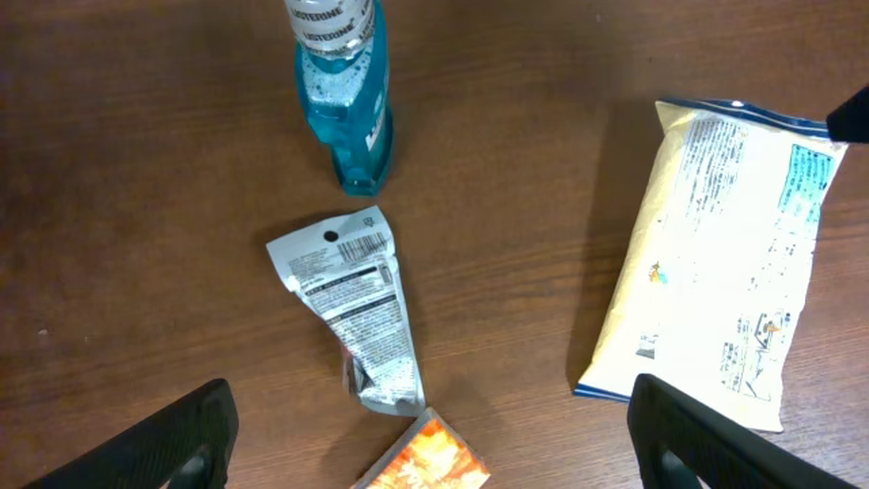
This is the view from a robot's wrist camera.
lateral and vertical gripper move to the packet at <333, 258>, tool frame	Left by 0.06 m; down by 0.06 m
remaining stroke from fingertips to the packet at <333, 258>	0.18 m
